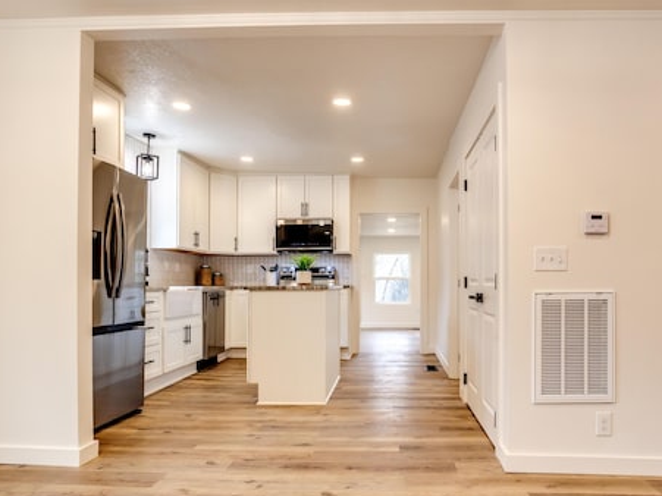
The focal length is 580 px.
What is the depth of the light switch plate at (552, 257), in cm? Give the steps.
Opposite edges: (533, 259), (567, 259)
Real span: about 17.4 cm
Span in the image = 567 - 533 = 34 px
Depth = focal length * real span / span in the image = 580 * 17.4 / 34 = 296.8 cm
